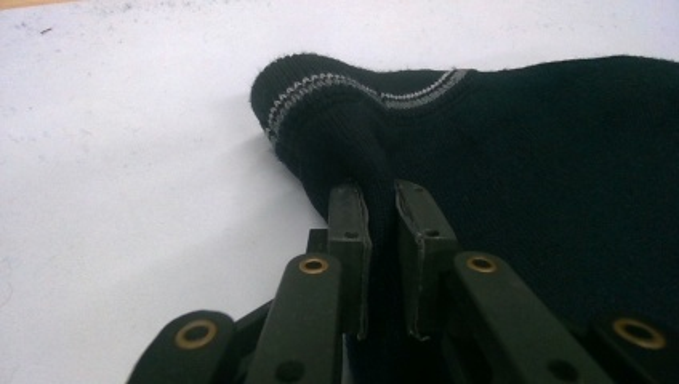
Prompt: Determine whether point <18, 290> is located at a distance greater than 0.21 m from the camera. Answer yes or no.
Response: No.

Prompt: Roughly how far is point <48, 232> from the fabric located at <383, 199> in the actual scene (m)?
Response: 0.104 m.

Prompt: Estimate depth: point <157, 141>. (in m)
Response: 0.131 m.

